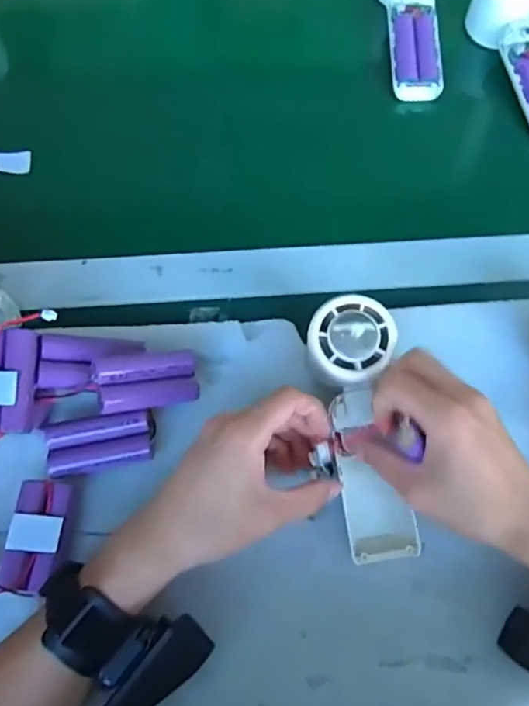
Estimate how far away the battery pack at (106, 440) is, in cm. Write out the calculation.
Opposite edges: (47, 453), (155, 431)
Actual size: about 7.3 cm
Apparent size = sqrt((155 - 47)^2 + (453 - 431)^2) = 110 px
Focal length: about 560 px
Distance = focal length * actual size / apparent size = 560 * 7.3 / 110 = 37.2 cm
